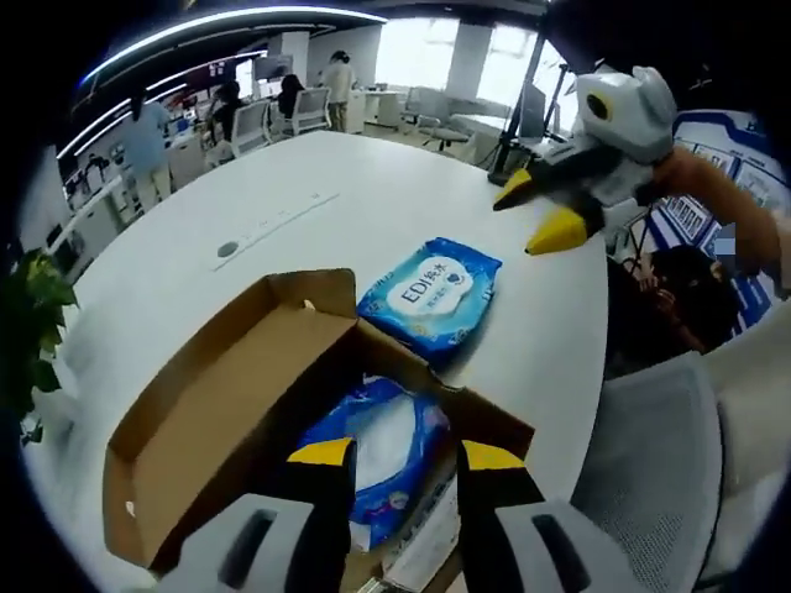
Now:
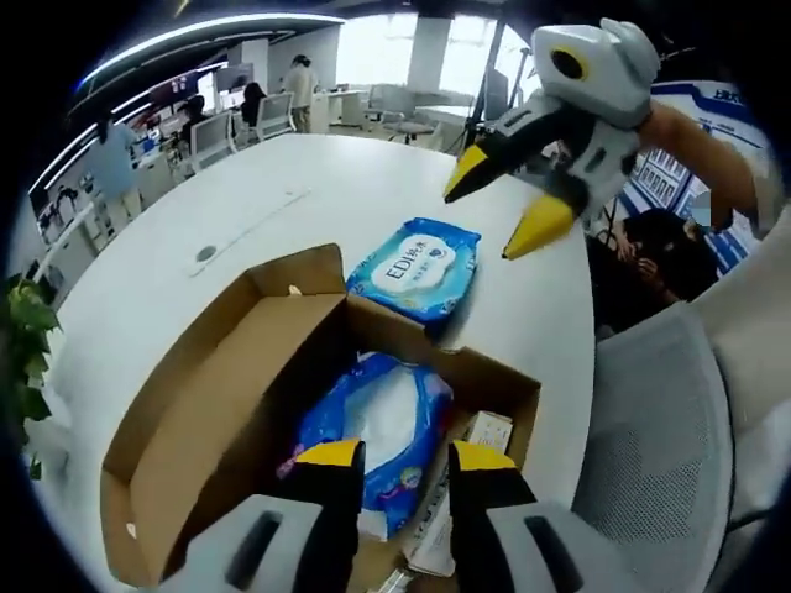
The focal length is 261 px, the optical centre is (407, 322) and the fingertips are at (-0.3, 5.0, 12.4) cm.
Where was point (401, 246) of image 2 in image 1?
[419, 267]
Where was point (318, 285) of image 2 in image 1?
[331, 306]
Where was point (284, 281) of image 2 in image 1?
[300, 294]
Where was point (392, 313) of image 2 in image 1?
[399, 346]
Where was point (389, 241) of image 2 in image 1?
[409, 261]
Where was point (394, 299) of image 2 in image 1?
[406, 323]
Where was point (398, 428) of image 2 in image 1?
[393, 453]
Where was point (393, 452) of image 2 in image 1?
[384, 475]
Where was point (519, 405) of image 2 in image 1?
[513, 445]
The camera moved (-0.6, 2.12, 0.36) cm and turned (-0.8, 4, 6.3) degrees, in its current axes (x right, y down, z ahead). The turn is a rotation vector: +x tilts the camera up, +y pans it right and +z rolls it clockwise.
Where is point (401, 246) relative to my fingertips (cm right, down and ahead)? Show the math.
In image 1: (419, 267)
Lens distortion: too large to triangulate
Depth: about 30.6 cm
Right of the camera: about -0.8 cm
Down from the camera: about -9.2 cm
From the fingertips = (right, down, depth) - fingertips = (-0.8, -9.2, 30.6) - (-0.3, 5.0, 12.4) = (-0.5, -14.2, 18.2) cm
Between the fingers? no
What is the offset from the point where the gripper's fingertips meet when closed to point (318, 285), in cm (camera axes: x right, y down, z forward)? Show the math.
In image 1: (331, 306)
Lens distortion: too large to triangulate
Depth: about 20.4 cm
Right of the camera: about -7.4 cm
Down from the camera: about -3.0 cm
From the fingertips = (right, down, depth) - fingertips = (-7.4, -3.0, 20.4) - (-0.3, 5.0, 12.4) = (-7.1, -8.0, 8.0) cm
Between the fingers? no
